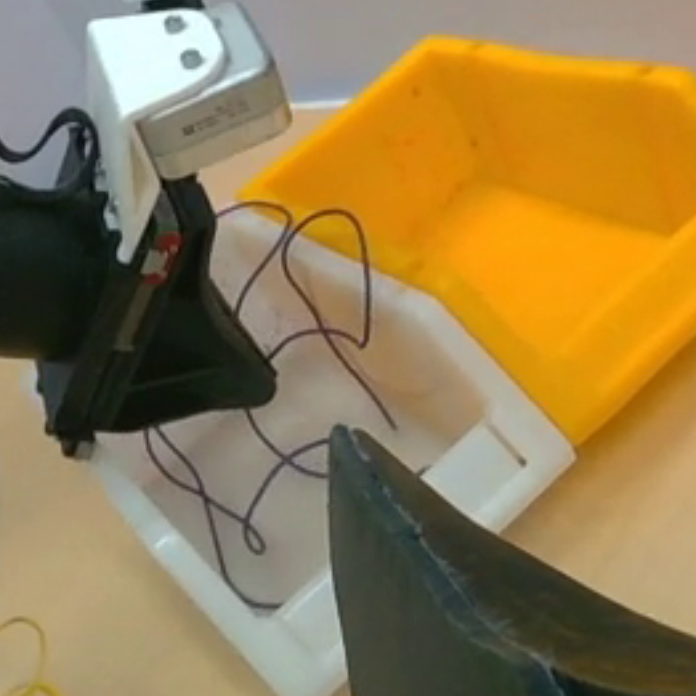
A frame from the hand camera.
Input: If the robot picked up the yellow bin located at (588, 208), would it need to carry it left or right to reach the white rectangular plastic bin located at (468, 429)?
(1) right
(2) left
Output: (2) left
Input: Is the white rectangular plastic bin located at (468, 429) down or up from the yellow bin located at (588, 208) as it appears in the image?
(1) down
(2) up
Output: (1) down
Input: Is the yellow bin located at (588, 208) over 50 mm across?
(1) No
(2) Yes
Output: (2) Yes
